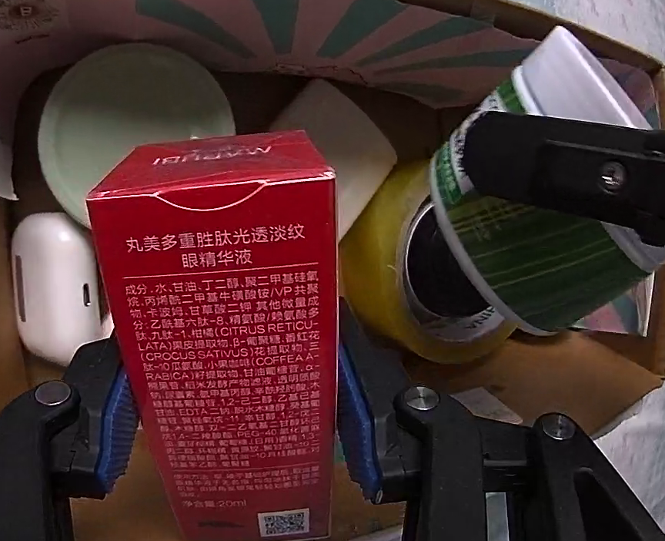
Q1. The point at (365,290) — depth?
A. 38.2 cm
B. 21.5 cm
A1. B

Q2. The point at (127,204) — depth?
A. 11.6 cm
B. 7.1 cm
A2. B

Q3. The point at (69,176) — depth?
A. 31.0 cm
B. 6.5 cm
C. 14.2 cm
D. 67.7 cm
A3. C

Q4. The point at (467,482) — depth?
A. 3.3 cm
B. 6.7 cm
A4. B

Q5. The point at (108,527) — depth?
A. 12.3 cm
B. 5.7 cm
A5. A

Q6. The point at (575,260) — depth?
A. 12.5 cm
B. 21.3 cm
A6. A

